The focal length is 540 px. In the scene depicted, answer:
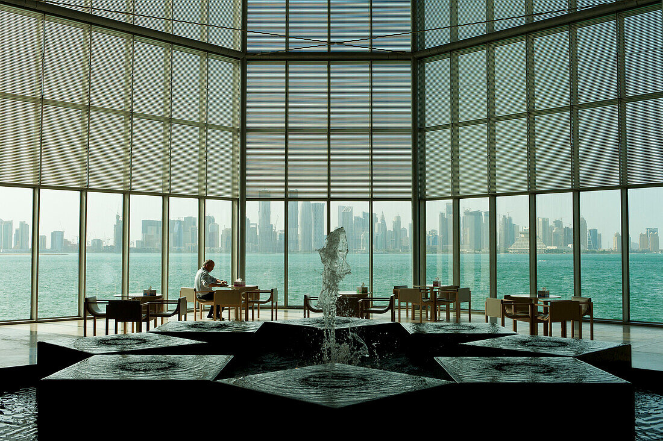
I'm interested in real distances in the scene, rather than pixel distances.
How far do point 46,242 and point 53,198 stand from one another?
2.61 feet

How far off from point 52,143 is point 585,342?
8.52 m

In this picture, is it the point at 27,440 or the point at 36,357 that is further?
the point at 36,357

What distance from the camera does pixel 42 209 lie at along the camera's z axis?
9.04m

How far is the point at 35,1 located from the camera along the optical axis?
28.9 feet

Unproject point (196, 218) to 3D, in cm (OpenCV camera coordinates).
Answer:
(-266, -3, 1058)

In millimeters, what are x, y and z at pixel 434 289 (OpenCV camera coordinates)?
(1832, 1223, 9555)

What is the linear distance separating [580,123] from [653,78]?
1253mm

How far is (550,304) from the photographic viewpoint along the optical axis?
6449 millimetres

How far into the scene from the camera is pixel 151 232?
10.1 m

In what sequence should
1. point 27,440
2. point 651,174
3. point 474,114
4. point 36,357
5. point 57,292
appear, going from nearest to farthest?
point 27,440, point 36,357, point 651,174, point 474,114, point 57,292

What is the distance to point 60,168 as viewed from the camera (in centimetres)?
908

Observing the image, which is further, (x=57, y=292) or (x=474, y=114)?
(x=57, y=292)

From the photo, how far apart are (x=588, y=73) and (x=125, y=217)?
336 inches

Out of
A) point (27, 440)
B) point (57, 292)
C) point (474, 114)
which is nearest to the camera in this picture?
point (27, 440)

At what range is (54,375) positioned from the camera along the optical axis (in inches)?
116

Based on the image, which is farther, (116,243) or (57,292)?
(57,292)

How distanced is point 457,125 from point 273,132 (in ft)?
12.0

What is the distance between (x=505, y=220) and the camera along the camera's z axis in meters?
10.2

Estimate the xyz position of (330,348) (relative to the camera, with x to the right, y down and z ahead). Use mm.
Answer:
(-9, 1210, 5094)

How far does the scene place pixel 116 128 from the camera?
9.61m

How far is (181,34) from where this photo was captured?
34.3 ft

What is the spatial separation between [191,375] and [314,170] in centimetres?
817
